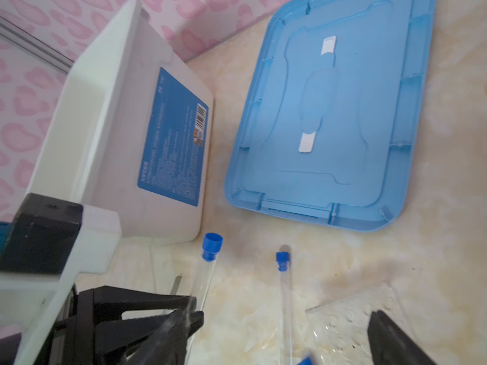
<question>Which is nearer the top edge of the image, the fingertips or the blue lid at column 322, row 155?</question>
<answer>The blue lid at column 322, row 155.</answer>
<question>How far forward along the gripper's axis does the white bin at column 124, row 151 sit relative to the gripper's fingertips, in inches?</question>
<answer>8.0 in.</answer>
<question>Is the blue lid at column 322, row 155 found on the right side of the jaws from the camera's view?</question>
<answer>Yes.</answer>
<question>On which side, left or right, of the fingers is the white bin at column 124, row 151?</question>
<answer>Left.</answer>
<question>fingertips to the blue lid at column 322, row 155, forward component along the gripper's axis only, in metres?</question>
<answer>0.209 m.</answer>
